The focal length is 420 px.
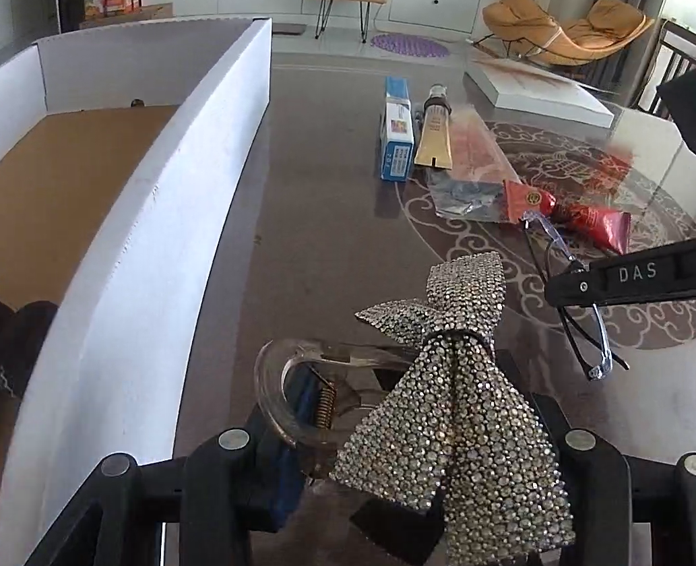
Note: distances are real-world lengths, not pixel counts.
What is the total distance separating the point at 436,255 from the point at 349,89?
11.71 inches

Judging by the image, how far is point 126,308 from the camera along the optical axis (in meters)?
0.133

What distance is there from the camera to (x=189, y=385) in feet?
0.680

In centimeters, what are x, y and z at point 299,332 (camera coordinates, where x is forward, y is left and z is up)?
(23.7, 2.8, -2.8)

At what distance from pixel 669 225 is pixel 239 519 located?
1.559ft

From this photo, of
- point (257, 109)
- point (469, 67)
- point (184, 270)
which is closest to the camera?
point (184, 270)

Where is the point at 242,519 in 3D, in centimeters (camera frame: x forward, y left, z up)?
(6.9, 2.1, -4.5)

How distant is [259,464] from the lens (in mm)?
81

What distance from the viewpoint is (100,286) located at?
11.7 cm

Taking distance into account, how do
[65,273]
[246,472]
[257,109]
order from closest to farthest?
[246,472] → [65,273] → [257,109]

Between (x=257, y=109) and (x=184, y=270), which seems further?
(x=257, y=109)

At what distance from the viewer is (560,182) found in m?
0.378

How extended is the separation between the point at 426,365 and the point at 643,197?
44.5 centimetres

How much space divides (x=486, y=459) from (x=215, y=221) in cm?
24.0

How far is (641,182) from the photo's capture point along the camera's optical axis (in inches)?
16.03

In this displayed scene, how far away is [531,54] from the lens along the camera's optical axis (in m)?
1.761

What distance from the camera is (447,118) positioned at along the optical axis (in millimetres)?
386

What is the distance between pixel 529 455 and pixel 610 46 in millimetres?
2496

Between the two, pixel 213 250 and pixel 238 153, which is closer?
pixel 213 250

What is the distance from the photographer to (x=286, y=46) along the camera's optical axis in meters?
2.135

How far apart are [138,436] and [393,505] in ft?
0.376

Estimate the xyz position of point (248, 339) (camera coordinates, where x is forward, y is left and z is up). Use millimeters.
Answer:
(231, 57, -32)

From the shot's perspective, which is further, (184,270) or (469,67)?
(469,67)
